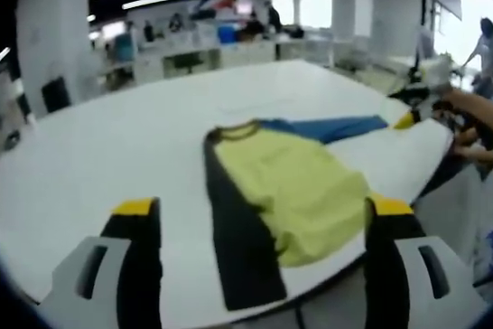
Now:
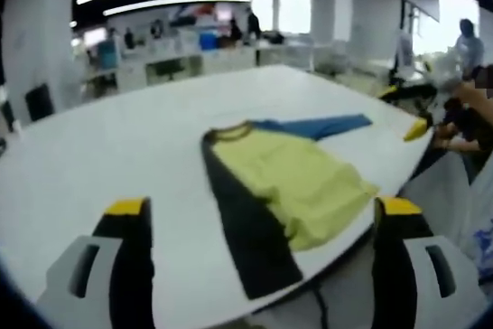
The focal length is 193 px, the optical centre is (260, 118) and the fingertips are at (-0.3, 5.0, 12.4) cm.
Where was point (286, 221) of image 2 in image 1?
[278, 234]
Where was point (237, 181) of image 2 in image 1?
[233, 185]
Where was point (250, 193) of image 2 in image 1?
[245, 200]
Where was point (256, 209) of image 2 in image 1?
[249, 217]
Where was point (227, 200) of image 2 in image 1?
[221, 205]
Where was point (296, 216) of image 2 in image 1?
[289, 229]
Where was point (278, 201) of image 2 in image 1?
[272, 210]
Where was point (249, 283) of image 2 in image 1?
[230, 295]
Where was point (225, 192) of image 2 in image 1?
[220, 196]
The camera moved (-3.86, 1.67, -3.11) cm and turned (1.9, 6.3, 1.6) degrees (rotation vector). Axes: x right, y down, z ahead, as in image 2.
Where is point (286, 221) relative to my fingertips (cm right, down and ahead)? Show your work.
Match in image 1: (278, 234)
Lens distortion: significant, but it mostly cancels in the depth
Corrected for the turn = (278, 234) rotated by (-1.9, -6.3, -1.6) degrees = (260, 242)
Shift in x = 260 - 286 = -26 px
Pixels from centre = 260 - 260 = 0 px
Depth = (focal length · move right - pixels from centre · move ahead) / shift = (193 · (-3.86) - 0 · (-3.11)) / (-26) = (-744.98 - 0) / (-26) = -744.98 / (-26) = 28.7 cm
Right of the camera ≈ 4.4 cm
Down from the camera ≈ 17.2 cm
From the fingertips = (right, down, depth) - fingertips = (4.4, 17.2, 28.7) - (-0.3, 5.0, 12.4) = (4.7, 12.2, 16.3) cm
Between the fingers? no
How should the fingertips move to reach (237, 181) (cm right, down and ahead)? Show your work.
Match in image 1: (233, 185)
Lens distortion: small
Corrected for the turn = (233, 185) rotated by (-1.9, -6.3, -1.6) degrees = (213, 195)
Shift in x = 213 - 237 = -24 px
Pixels from centre = 213 - 260 = -47 px
Depth = (focal length · move right - pixels from centre · move ahead) / shift = (193 · (-3.86) - (-47) · (-3.11)) / (-24) = (-744.98 - 146.17) / (-24) = -891.15 / (-24) = 37.1 cm
Right of the camera ≈ -4.7 cm
Down from the camera ≈ 12.5 cm
From the fingertips = (right, down, depth) - fingertips = (-4.7, 12.5, 37.1) - (-0.3, 5.0, 12.4) = (-4.4, 7.5, 24.7) cm
Between the fingers? no
